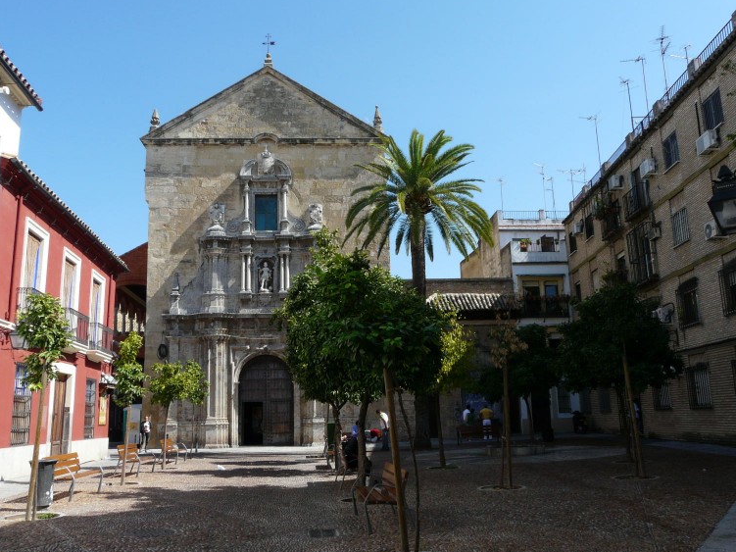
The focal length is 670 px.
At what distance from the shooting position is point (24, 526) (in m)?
9.70

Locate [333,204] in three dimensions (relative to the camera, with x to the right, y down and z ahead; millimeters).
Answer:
(-1716, -3576, 33630)

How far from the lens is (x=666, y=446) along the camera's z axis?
21.4 metres

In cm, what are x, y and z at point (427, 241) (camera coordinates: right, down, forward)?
(226, -130, 2546)

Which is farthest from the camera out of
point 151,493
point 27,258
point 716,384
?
point 716,384

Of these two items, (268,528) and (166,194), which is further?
(166,194)

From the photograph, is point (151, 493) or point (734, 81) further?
point (734, 81)

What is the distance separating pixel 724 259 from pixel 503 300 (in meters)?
14.0

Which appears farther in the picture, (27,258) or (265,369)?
(265,369)

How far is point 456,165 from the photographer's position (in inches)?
967

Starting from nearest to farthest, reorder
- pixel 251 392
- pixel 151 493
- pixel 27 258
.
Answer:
pixel 151 493, pixel 27 258, pixel 251 392

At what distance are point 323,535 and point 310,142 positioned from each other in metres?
27.2

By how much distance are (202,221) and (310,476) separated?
19.3 m

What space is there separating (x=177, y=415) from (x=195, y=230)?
29.1 feet

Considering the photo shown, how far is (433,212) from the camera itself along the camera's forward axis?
82.3 ft

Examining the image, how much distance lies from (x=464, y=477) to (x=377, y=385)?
575 centimetres

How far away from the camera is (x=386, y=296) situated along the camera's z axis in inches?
341

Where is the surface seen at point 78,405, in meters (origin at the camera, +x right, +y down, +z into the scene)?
(-9.17, 4.10, 21.19)

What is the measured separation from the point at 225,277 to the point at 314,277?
15888 millimetres

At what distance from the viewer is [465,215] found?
24.6 meters

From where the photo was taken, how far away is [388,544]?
26.2ft

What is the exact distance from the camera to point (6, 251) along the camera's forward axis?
15844 mm

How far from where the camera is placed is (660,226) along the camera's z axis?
24788 millimetres
